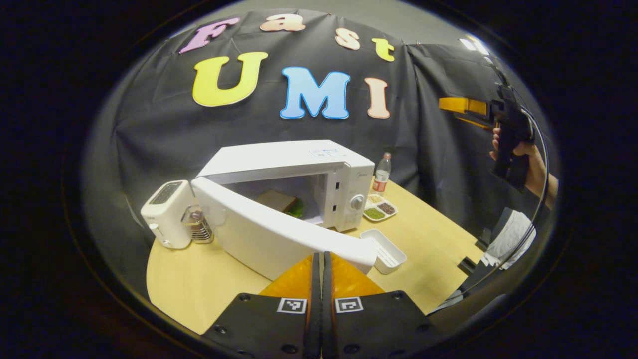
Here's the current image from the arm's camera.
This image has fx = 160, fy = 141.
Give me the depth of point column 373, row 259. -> about 13.4 cm
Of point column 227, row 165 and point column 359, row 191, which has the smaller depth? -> point column 227, row 165
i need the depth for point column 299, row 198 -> about 55.1 cm
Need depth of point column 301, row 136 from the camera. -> about 73.6 cm
